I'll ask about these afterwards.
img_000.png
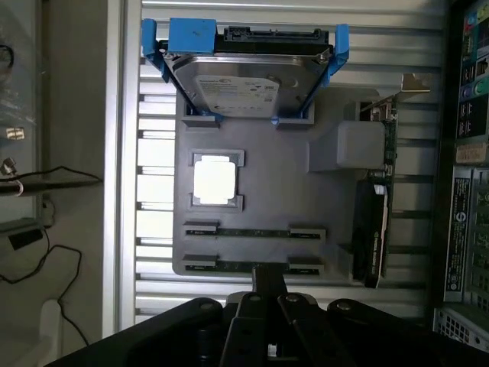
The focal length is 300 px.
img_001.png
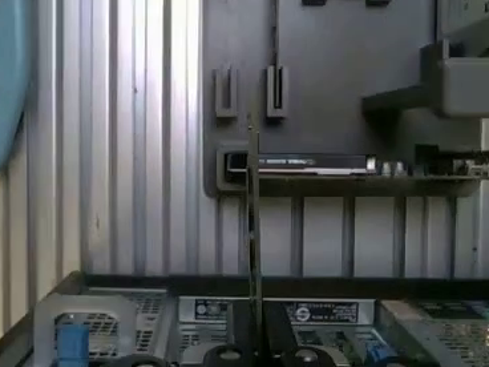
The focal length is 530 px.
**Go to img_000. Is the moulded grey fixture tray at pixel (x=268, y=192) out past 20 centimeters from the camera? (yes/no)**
Yes

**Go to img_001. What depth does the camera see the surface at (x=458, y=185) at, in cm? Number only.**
40.3

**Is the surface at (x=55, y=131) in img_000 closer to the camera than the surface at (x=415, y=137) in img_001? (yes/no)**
No

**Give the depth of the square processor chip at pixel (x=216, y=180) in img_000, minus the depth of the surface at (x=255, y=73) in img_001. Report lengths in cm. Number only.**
-7.2

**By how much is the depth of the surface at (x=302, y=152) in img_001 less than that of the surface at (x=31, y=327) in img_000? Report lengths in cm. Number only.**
81.7

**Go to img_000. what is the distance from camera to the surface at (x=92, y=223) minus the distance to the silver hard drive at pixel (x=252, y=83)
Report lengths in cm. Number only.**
96.9

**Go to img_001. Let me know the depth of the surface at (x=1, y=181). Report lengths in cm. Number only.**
38.0

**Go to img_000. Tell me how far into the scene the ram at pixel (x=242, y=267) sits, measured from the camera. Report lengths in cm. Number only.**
32.3

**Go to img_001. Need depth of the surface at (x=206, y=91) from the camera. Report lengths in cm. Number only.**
38.2

